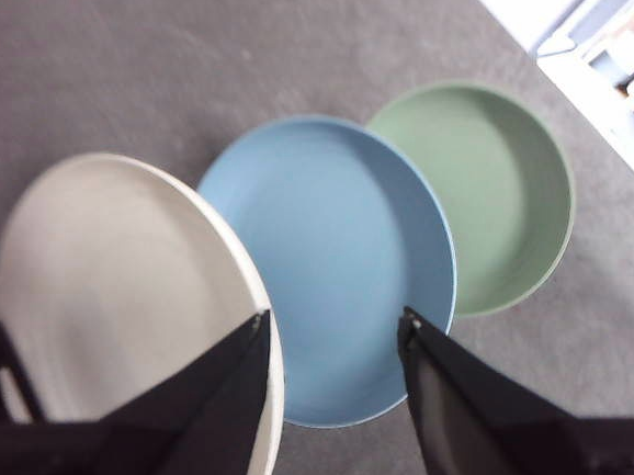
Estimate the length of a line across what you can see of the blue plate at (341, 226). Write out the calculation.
True size ≈ 18.8 cm
Opposite edges: (289, 118), (397, 403)
Size in the image = sqrt((397 - 289)^2 + (403 - 118)^2) = 305 px
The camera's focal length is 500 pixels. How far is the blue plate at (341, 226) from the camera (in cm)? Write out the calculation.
Depth = focal length * true size / size in the image = 500 * 18.8 / 305 = 30.8 cm
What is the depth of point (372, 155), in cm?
31.6
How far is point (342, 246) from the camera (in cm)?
33.6
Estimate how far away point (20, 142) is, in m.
0.403
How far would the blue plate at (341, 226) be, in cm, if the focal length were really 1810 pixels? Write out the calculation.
Depth = focal length * true size / size in the image = 1810 * 18.8 / 305 = 111.6 cm
